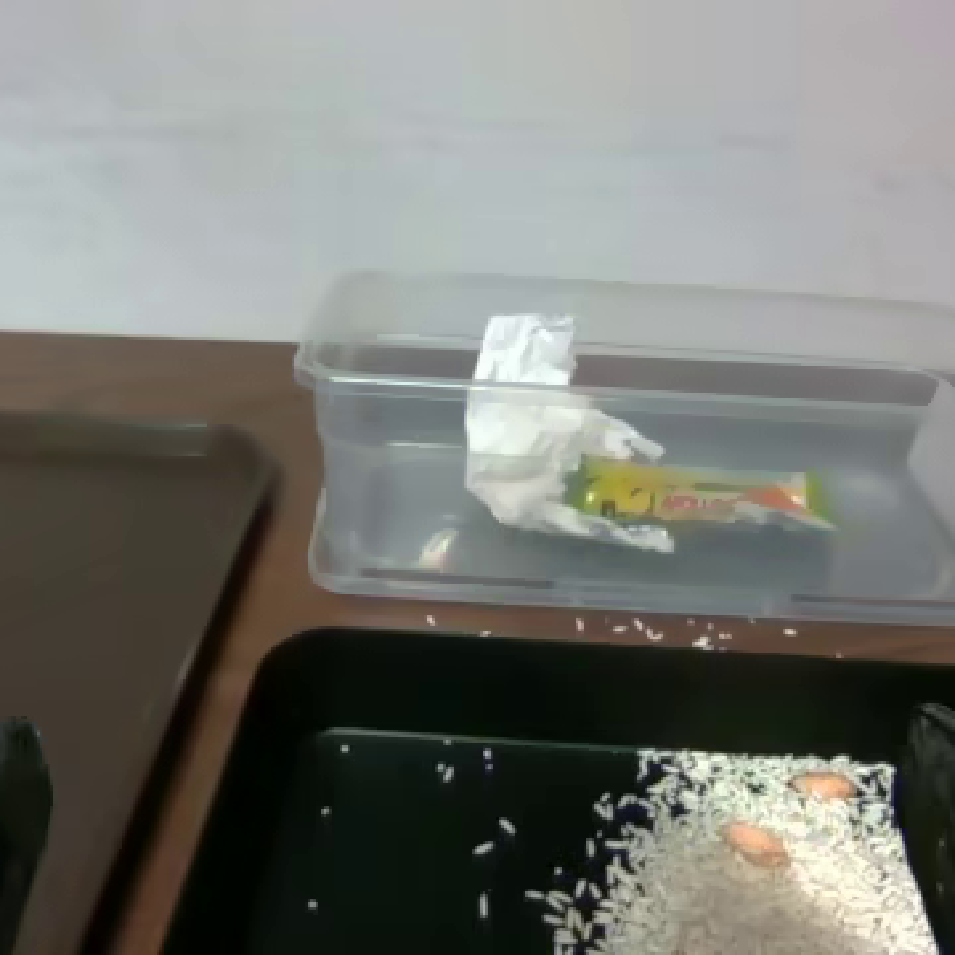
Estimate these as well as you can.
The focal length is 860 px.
lateral correction for the black tray at (558, 704) ... right
forward distance from the jaw tips along the approach axis to the black tray at (558, 704) (m) ... 0.173
